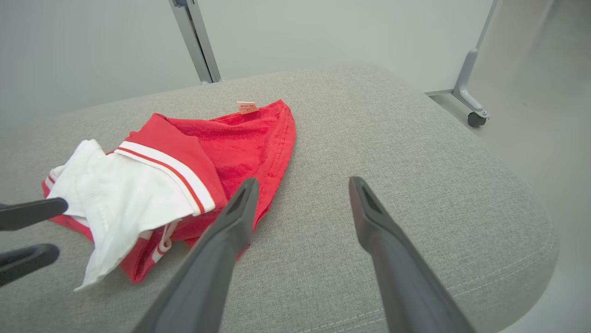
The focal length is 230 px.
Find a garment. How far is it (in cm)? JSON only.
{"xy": [146, 193], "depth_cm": 20.0}
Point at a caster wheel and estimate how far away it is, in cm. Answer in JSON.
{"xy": [477, 120], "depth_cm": 91.1}
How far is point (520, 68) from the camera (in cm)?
124.6
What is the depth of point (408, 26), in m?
0.788
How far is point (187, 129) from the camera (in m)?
0.311
